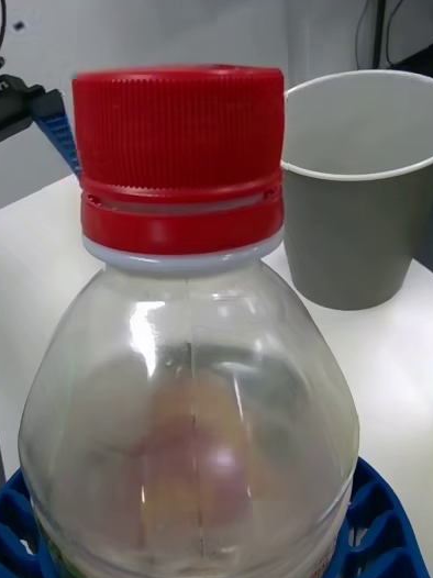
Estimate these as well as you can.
Q1. distance from camera to pixel (355, 53) in millimetres?
A1. Looks like 2212 millimeters.

Q2. how far is it pixel (167, 29) to pixel (428, 299)
Report lengths in millimetres.
A2. ~1563 millimeters

Q3. Range to pixel (190, 39) in millimetres?
A3. Depth: 1729 millimeters.

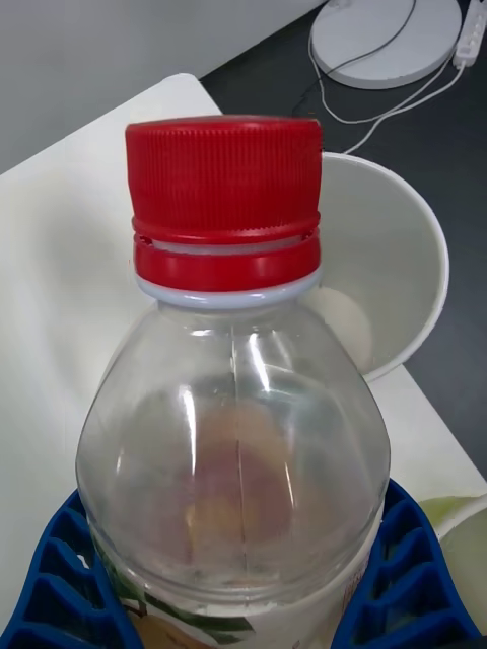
Q4. distance from camera to pixel (54, 207) in millimetres?
A4. Looks like 694 millimeters.

Q5. how far is it pixel (394, 74) to pixel (175, 23)
Report lengths in millimetres.
A5. ~884 millimeters

Q6. Range to pixel (446, 314) in millimetres?
A6. Depth: 1230 millimeters.

